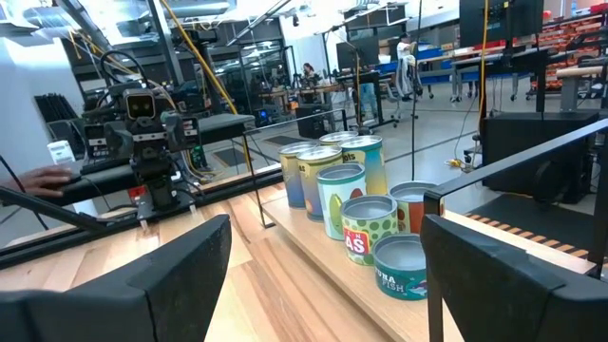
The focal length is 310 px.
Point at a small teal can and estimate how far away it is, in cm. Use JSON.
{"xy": [400, 260], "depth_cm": 29.2}
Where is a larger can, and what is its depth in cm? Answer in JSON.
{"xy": [321, 157], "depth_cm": 42.9}
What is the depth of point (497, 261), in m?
0.07
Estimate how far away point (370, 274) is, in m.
0.33
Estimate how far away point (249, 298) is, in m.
0.39
